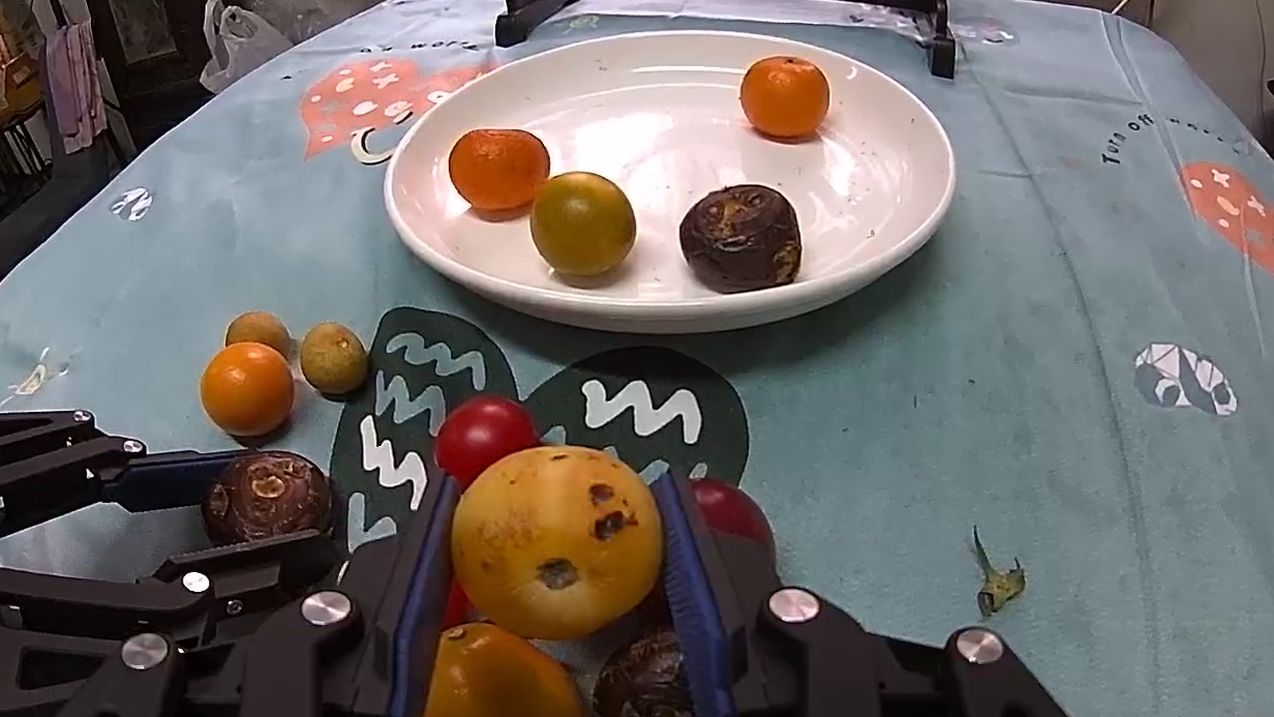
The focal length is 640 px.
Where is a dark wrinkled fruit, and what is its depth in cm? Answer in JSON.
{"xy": [739, 236], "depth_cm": 21.0}
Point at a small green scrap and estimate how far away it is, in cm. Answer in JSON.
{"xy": [1004, 587], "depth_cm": 12.9}
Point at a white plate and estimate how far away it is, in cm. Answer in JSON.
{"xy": [642, 110], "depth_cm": 34.5}
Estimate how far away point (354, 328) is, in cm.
25.1
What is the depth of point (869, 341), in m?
0.205
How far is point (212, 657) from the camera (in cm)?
7.0
